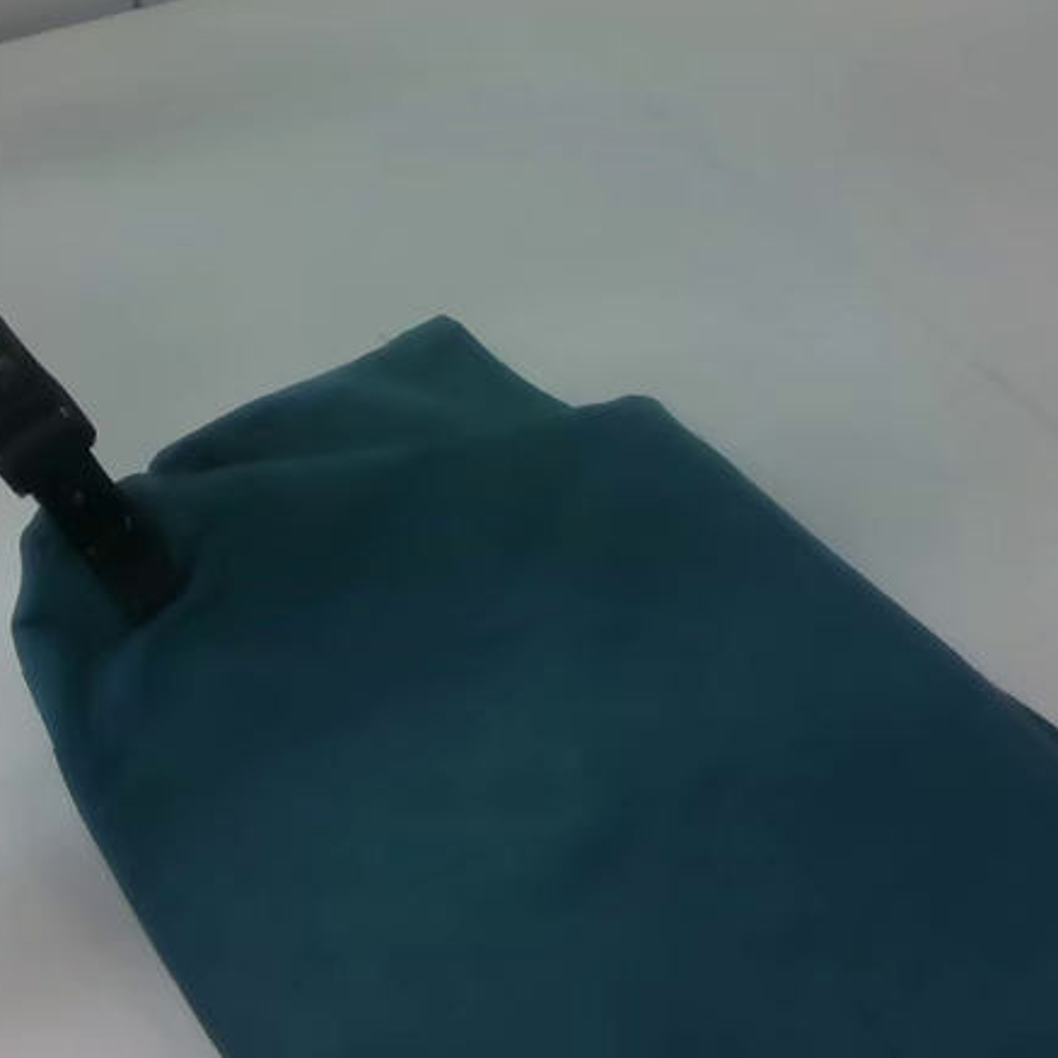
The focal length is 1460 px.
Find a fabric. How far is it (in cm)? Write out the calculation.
Position in the image: (510, 750)
Endpoints: (32, 689), (996, 689)
Size in the image = 996 - 32 = 964 px
Physical size ~ 27.1 cm
Distance = focal length * physical size / size in the image = 1460 * 27.1 / 964 = 41.0 cm
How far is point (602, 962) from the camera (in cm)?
35.4
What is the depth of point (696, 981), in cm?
34.9
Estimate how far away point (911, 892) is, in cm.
36.3
